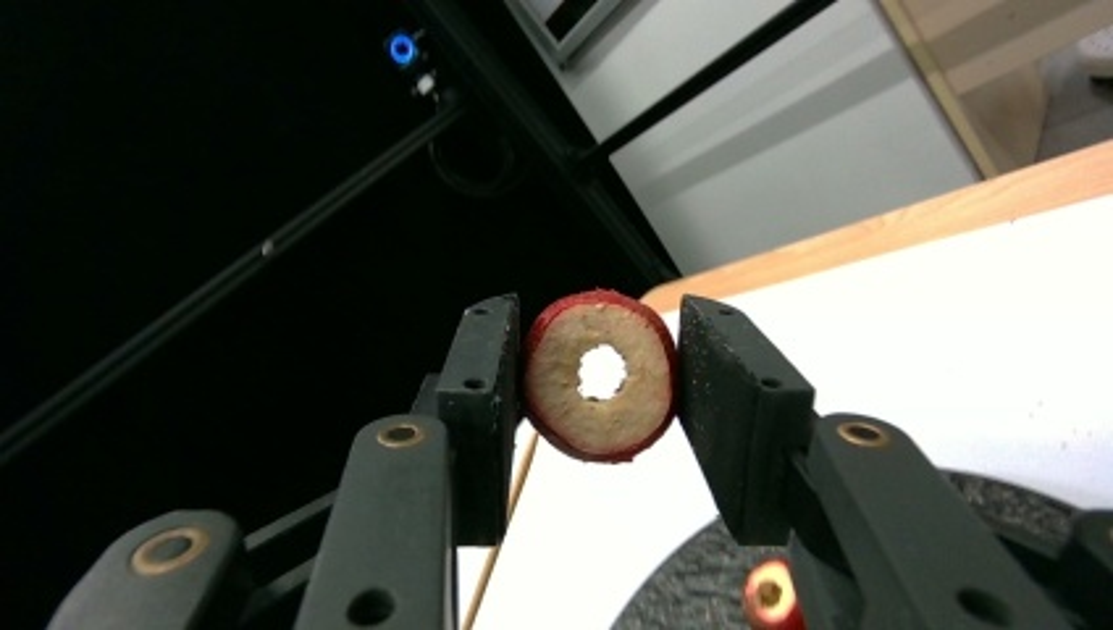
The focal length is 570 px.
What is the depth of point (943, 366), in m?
0.270
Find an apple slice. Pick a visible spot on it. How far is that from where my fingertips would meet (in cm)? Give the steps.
Where the fingertips would meet: at (600, 347), depth ≈ 11.2 cm
Apple slice: at (599, 426), depth ≈ 10.5 cm
Forward = object depth - fingertip depth = 10.5 - 11.2 = -0.7 cm
Right of the fingertips ≈ -0.1 cm
Down from the fingertips ≈ 1.4 cm
Distance = sqrt(forward^2 + right^2 + down^2) = sqrt((-0.7)^2 + (-0.1)^2 + 1.4^2) = 1.6 cm
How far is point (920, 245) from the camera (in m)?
0.363
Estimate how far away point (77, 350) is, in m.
1.101
